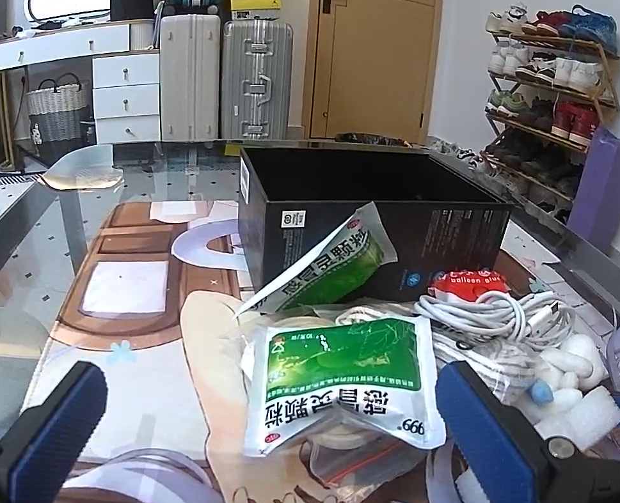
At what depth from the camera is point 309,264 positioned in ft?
0.602

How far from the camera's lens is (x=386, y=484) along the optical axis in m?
0.146

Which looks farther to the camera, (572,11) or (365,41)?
(365,41)

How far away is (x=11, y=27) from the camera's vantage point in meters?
1.559

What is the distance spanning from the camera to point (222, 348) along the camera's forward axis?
210 millimetres

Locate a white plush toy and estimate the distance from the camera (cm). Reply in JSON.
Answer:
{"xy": [569, 362], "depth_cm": 17.4}

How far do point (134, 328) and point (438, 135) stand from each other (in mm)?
2775

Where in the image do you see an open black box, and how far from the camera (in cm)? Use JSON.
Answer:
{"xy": [446, 235], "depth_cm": 24.9}

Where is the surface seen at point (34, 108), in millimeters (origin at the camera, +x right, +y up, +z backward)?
(-1465, 780, -1640)

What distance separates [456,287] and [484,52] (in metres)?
2.392

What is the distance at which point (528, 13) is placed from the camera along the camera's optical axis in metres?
1.562

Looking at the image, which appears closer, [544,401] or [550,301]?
[544,401]

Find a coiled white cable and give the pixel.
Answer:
(492, 314)

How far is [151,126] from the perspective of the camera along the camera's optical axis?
1.813 metres

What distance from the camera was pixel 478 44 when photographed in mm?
2065

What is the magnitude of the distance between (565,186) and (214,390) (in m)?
1.707

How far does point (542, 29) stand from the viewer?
49.93 inches

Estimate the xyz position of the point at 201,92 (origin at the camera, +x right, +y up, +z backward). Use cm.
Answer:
(-52.7, 79.3, -178.7)

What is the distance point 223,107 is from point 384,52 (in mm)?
1237

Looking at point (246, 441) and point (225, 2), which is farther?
point (225, 2)
